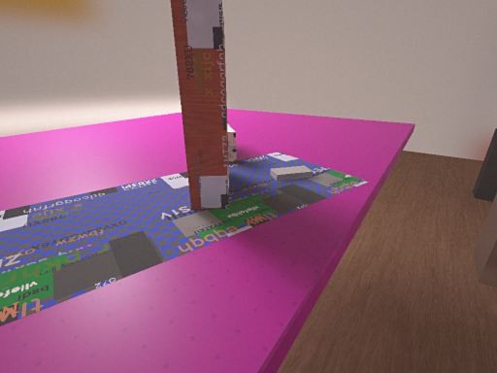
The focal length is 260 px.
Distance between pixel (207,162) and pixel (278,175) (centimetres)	15.1
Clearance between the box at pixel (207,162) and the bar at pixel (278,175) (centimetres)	7.3
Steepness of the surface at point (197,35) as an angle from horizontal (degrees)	90
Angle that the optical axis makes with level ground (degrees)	23
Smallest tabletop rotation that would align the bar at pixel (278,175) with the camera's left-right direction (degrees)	15
